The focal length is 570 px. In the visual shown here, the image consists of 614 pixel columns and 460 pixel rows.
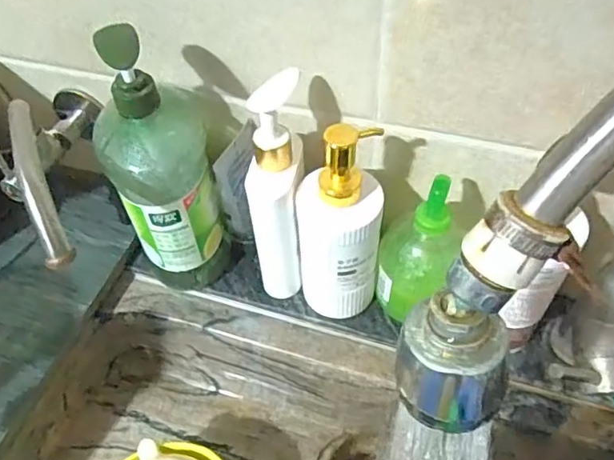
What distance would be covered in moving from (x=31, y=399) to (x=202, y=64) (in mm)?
355

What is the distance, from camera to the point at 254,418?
24.01 inches

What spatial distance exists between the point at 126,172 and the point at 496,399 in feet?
1.121

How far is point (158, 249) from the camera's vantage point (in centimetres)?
54.0

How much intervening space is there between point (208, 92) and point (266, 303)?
220mm

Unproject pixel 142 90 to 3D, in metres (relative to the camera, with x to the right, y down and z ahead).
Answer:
(-0.132, -0.112, 0.451)

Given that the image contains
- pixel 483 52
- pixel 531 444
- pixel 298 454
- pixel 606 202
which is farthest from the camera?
pixel 298 454

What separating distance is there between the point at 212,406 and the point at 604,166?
0.512 meters

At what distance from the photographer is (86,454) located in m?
0.600

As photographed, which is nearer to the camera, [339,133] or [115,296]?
[339,133]

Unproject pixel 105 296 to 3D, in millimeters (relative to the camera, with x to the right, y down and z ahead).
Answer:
(-217, 72, 603)

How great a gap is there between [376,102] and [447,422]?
29.0cm

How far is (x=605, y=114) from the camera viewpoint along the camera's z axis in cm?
19.8

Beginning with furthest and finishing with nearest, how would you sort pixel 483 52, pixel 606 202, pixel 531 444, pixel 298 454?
pixel 298 454 → pixel 531 444 → pixel 606 202 → pixel 483 52

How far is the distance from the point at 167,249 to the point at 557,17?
0.375 meters

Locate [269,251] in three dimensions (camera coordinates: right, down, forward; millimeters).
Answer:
(-36, 21, 543)

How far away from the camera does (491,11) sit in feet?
1.291

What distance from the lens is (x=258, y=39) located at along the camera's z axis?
1.532 feet

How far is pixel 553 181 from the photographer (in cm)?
20.4

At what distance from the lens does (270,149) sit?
1.513 feet

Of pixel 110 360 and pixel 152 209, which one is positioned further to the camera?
pixel 110 360

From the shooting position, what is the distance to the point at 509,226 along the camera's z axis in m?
0.208

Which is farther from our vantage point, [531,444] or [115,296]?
[115,296]
